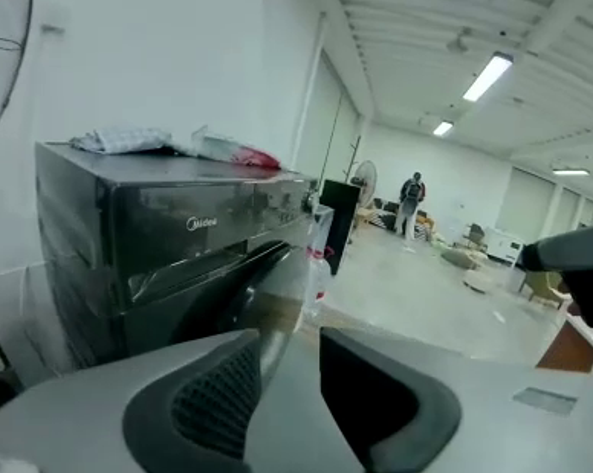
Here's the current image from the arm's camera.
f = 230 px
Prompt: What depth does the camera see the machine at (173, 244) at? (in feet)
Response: Close to 0.8 feet.

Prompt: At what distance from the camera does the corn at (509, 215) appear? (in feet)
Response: I can't see the corn here.

